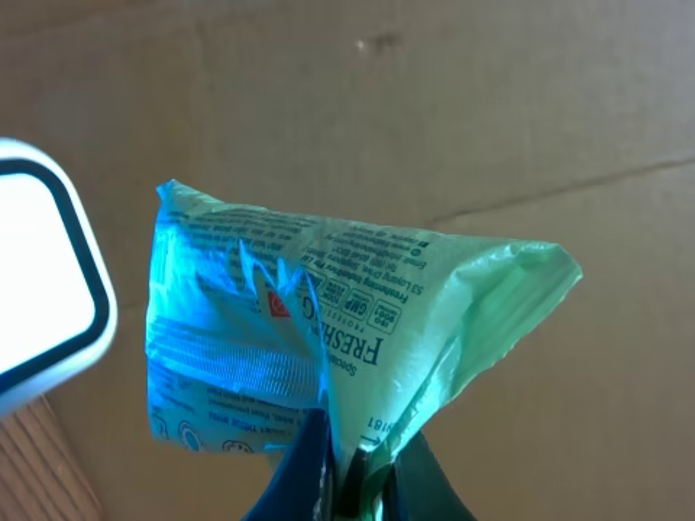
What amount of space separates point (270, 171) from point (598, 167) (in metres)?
0.184

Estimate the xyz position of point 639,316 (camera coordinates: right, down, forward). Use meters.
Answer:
(0.179, 0.034, 0.281)

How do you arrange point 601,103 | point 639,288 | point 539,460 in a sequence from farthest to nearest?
point 539,460 → point 639,288 → point 601,103

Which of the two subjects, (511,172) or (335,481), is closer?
(335,481)

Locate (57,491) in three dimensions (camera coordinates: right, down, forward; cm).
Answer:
(-15.8, 12.6, 25.8)

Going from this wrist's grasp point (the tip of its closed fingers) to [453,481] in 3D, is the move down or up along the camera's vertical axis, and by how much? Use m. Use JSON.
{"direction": "down", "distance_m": 0.114}

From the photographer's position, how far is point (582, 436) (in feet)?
0.992

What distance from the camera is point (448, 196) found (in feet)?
0.870

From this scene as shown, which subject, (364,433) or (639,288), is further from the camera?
(639,288)

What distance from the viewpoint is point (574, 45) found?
24.4 centimetres

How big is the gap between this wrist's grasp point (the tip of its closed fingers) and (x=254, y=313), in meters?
0.033

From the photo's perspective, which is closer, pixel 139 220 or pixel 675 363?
pixel 139 220

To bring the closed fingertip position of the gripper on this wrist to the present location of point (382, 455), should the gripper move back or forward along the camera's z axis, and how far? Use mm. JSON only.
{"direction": "back", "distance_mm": 22}

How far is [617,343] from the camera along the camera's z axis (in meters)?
0.286

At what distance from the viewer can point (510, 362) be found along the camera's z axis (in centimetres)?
29.0

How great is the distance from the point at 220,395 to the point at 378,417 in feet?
0.159

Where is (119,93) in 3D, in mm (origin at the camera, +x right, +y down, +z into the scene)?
(-119, -88, 247)

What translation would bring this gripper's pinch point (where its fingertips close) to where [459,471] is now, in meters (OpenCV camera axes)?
(0.073, 0.106, 0.216)

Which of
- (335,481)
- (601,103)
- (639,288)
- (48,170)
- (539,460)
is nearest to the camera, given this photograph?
(335,481)

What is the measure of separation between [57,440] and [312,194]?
0.659 ft

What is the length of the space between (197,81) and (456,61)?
13.7 cm

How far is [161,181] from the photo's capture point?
25.9 cm

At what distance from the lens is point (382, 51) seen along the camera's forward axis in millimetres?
246

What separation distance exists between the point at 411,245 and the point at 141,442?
0.273 meters

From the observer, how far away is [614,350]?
28.7 centimetres

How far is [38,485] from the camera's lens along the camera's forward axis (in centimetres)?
24.7

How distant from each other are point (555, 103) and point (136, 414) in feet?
0.995
